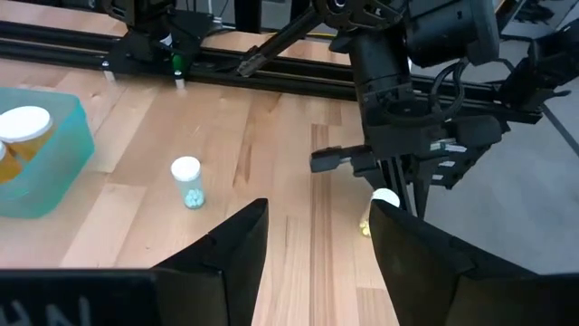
Prompt: Which way across the photo must the white cap at x=24, y=121 be dragged so that it reaches the small white-capped medicine bottle at x=185, y=167? Answer right or left. Return JSON.
Response: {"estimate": "right"}

Prompt: Does a 10 centimeters forward stroke of the gripper carry the fingertips past the small white-capped medicine bottle at x=185, y=167? Return JSON.
Response: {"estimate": false}

